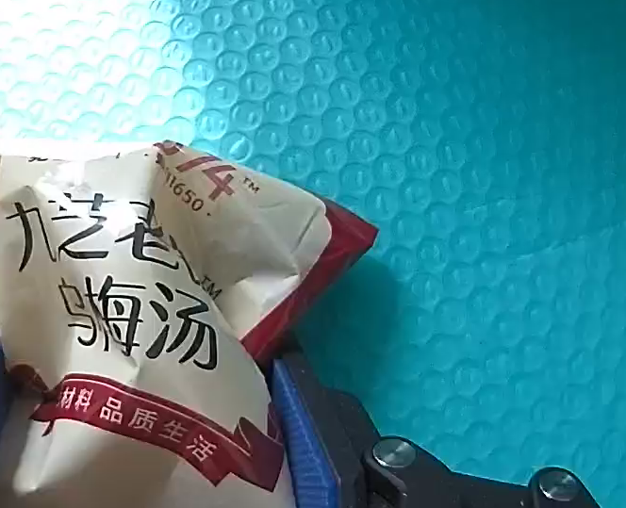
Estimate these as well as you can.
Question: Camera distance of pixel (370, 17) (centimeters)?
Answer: 14.6 cm

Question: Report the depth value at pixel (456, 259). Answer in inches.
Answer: 5.3 in

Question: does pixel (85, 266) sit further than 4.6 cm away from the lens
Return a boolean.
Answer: True

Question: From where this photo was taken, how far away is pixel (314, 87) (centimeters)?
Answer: 14.1 cm

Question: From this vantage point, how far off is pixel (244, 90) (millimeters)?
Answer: 140 mm

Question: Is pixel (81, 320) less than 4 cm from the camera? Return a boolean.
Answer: False

